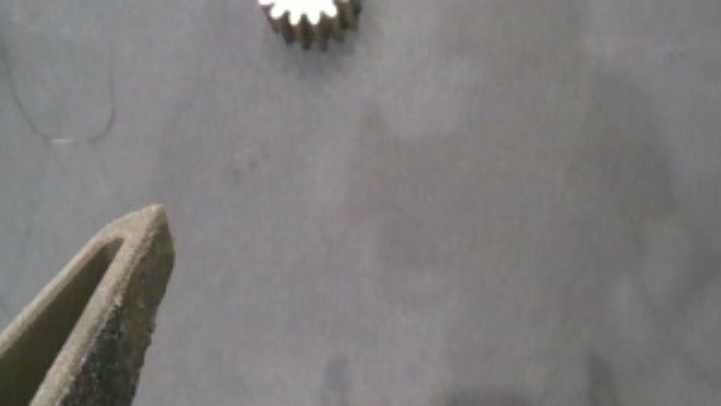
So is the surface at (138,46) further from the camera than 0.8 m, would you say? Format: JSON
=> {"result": false}
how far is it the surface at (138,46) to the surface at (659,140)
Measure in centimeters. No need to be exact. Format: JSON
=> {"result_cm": 23}
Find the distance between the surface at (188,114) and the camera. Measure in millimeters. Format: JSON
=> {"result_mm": 348}
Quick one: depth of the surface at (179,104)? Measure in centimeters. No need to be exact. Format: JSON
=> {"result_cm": 35}
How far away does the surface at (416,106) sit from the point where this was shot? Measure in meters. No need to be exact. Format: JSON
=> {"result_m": 0.34}
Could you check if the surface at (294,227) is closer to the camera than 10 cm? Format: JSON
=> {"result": false}
